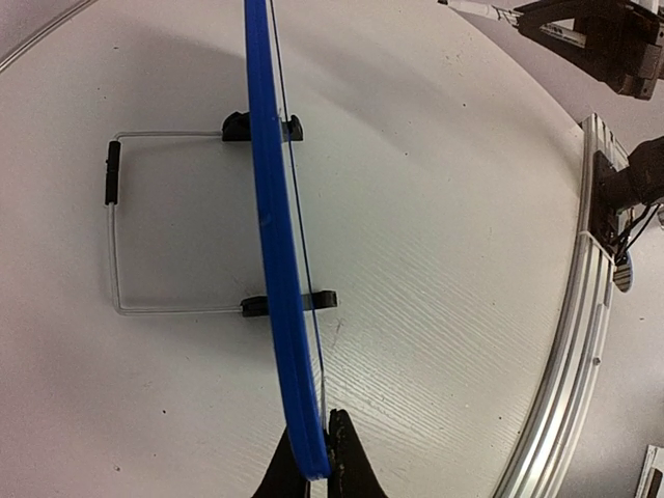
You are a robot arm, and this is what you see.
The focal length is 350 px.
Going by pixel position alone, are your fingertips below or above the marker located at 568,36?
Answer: In the frame, the fingertips are below the marker located at 568,36.
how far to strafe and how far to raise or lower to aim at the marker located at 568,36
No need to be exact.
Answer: To face the marker located at 568,36 head-on, the hand should translate 0.18 m to the right and 0.14 m up.
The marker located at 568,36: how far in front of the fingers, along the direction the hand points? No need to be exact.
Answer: The gripper's remaining advance to be level with the marker located at 568,36 is 0.17 m.
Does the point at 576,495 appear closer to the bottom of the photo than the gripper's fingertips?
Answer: Yes.
